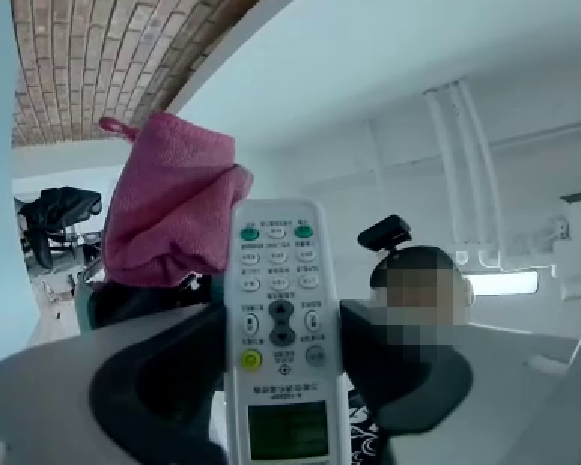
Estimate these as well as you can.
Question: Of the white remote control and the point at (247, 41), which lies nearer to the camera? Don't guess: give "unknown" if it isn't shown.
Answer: It looks like the white remote control is nearer.

